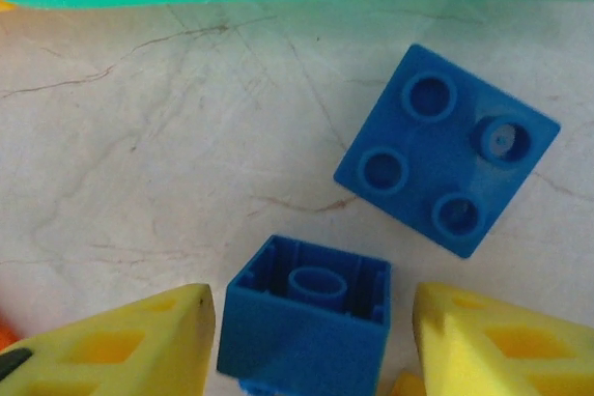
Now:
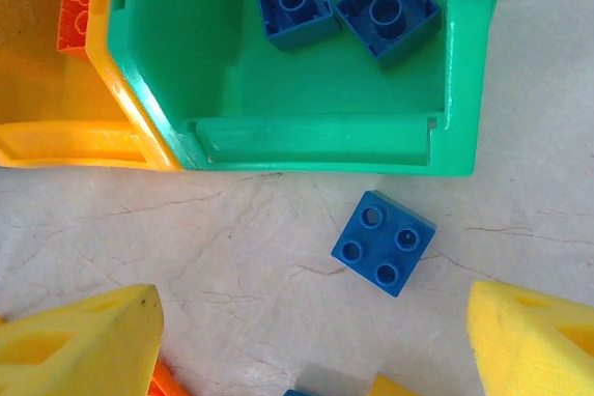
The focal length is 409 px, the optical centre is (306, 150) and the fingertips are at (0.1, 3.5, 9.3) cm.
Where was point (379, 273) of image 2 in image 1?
[444, 213]
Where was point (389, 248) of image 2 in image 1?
[464, 162]
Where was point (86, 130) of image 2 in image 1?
out of view
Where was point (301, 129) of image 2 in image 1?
out of view
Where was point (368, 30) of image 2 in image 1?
out of view
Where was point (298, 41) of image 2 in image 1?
out of view
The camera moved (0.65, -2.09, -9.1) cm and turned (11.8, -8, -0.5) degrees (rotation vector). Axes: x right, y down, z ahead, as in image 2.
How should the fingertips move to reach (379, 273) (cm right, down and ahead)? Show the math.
In image 1: (444, 213)
Lens distortion: small
Without the rotation = (444, 213) rotated by (-11.8, 8, 0.5) degrees = (521, 312)
Shift in x = 521 - 379 = 142 px
Pixels from centre = 521 - 306 = 215 px
Depth = (focal length * move right - pixels from centre * move ahead) / shift = (409 * 0.65 - 215 * (-9.1)) / 142 = (265.85 - (-1956.5)) / 142 = 2222.35 / 142 = 15.7 cm
Right of the camera = (x - centre x) * depth / focal length = (379 - 306) * 15.7 / 409 = 2.8 cm
Down from the camera = (y - centre y) * depth / focal length = (273 - 150) * 15.7 / 409 = 4.7 cm
From the fingertips = (right, down, depth) - fingertips = (2.8, 4.7, 15.7) - (0.1, 3.5, 9.3) = (2.7, 1.2, 6.4) cm
Is that point where the fingertips would close? no
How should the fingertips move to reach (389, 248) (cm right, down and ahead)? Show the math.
In image 1: (464, 162)
Lens distortion: small
Without the rotation = (464, 162) rotated by (-11.8, 8, 0.5) degrees = (539, 254)
Shift in x = 539 - 389 = 150 px
Pixels from centre = 539 - 306 = 233 px
Depth = (focal length * move right - pixels from centre * move ahead) / shift = (409 * 0.65 - 233 * (-9.1)) / 150 = (265.85 - (-2120.3)) / 150 = 2386.15 / 150 = 15.9 cm
Right of the camera = (x - centre x) * depth / focal length = (389 - 306) * 15.9 / 409 = 3.2 cm
Down from the camera = (y - centre y) * depth / focal length = (248 - 150) * 15.9 / 409 = 3.8 cm
From the fingertips = (right, down, depth) - fingertips = (3.2, 3.8, 15.9) - (0.1, 3.5, 9.3) = (3.1, 0.3, 6.6) cm
Is that point where the fingertips would close? no
